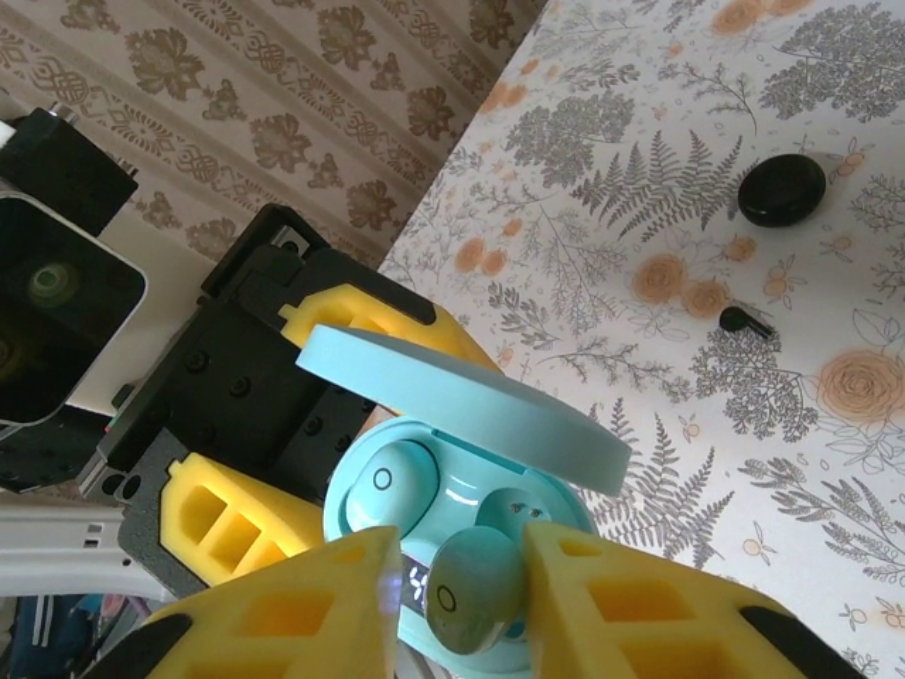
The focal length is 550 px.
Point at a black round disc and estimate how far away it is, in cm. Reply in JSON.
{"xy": [781, 191], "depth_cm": 34.2}
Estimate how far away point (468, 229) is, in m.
0.587
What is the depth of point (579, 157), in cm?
51.1
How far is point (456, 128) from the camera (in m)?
0.742
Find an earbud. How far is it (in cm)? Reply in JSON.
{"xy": [478, 573], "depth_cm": 8.0}
